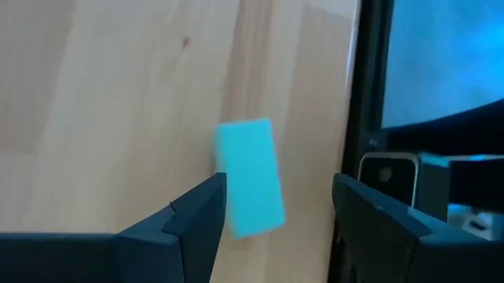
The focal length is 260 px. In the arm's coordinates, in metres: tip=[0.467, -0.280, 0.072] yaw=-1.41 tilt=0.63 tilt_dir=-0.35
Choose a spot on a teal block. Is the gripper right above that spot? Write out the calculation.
Teal block: pixel (250, 178)
Where the gripper would land: (245, 189)
Offset right in the picture ≈ 0.002 m
Offset up in the picture ≈ 0.008 m
Picture right, in the arm's axes = (cos(yaw), sin(yaw)) = (cos(-1.41), sin(-1.41)) = (0.160, -0.987)
Picture up, in the arm's axes = (-sin(yaw), cos(yaw)) = (0.987, 0.160)
Move = offset right · picture right + offset up · picture up = 0.002 · (0.160, -0.987) + 0.008 · (0.987, 0.160) = (0.008, -0.001) m
New position = tip + move = (0.467, -0.280) + (0.008, -0.001) = (0.475, -0.281) m
Distance to move = √(0.008² + (-0.001)²) = 0.008 m
Lined up (within 0.02 m)? 0.008 < 0.02, so yes
